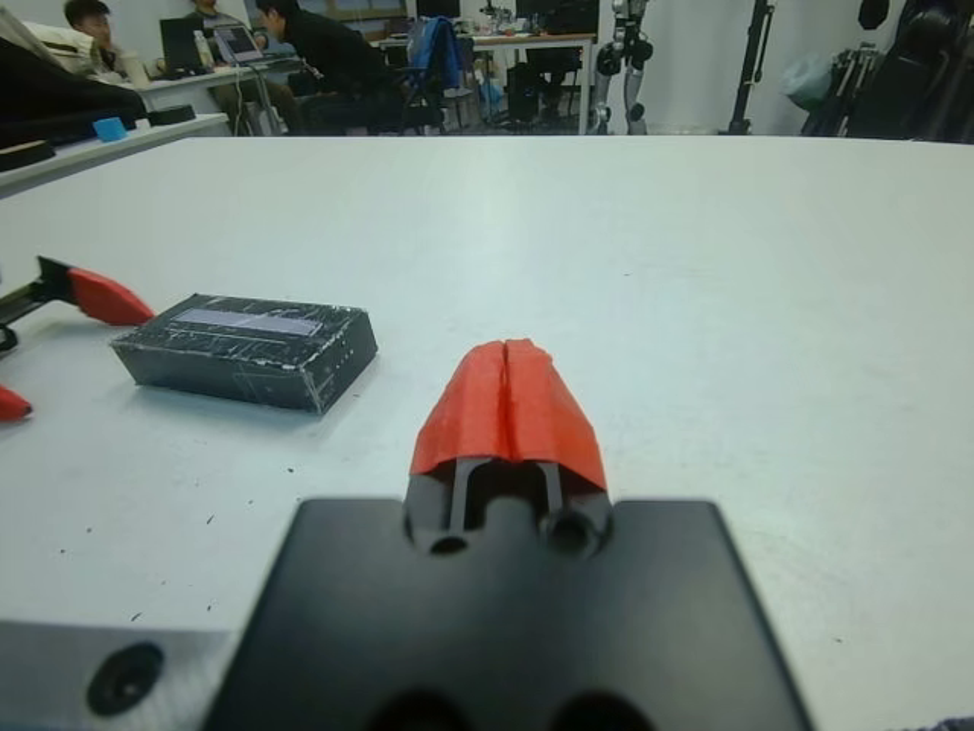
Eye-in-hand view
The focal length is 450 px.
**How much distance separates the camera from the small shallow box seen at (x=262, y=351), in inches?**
8.2 inches

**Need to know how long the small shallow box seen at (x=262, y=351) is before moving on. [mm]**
123 millimetres

